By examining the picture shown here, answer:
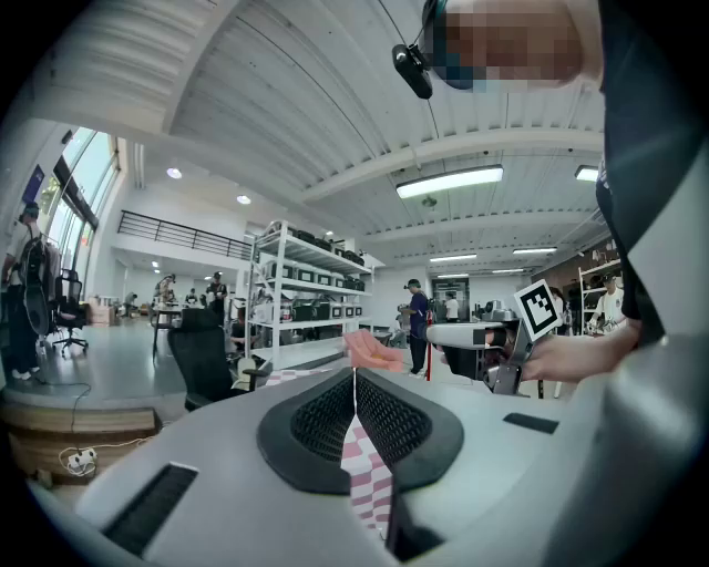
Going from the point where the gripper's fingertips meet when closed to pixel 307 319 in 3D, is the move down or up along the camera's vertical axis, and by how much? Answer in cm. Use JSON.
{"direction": "down", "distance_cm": 35.4}

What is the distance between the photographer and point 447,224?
294.3 cm

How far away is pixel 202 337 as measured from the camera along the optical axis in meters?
1.00

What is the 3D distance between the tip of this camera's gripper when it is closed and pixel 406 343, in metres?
5.08

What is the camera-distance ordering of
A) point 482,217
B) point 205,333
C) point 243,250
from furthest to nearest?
point 243,250, point 482,217, point 205,333

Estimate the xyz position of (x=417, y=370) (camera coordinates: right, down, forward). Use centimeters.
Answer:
(113.2, 154.4, 268.3)

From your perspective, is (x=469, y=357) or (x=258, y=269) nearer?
(x=469, y=357)

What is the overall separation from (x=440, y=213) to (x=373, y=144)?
1855 millimetres

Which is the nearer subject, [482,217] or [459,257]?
[482,217]

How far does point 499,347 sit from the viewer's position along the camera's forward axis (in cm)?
17.0

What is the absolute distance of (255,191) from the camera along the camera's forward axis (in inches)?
72.73

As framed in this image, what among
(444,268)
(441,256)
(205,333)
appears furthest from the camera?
(444,268)

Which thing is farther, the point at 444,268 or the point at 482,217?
the point at 444,268

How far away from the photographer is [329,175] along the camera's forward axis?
2014mm

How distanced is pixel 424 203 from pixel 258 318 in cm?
237.5

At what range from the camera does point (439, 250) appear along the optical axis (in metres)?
4.58

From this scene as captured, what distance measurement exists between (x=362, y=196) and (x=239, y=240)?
6438 mm

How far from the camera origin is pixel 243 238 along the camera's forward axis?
6419 mm

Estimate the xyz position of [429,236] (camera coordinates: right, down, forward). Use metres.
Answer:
(1.772, -1.123, 3.639)

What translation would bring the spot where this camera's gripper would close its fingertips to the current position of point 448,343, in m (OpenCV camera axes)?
(0.114, 0.024, 0.083)

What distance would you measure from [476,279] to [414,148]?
18.733 ft

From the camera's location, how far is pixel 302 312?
1.80 m

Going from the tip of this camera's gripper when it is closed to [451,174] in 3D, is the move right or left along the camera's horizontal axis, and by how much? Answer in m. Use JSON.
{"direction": "right", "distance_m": 1.002}

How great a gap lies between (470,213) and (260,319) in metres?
3.65

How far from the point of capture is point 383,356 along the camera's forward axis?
89.13 inches

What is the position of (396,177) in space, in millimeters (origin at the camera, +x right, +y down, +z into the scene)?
(568, -1430, 1980)

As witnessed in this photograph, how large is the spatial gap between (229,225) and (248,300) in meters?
6.44
